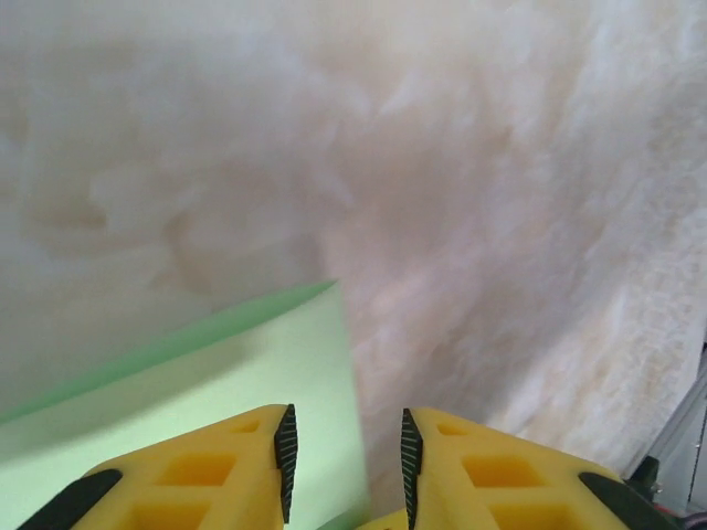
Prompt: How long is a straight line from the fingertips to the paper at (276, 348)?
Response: I estimate 0.04 m.

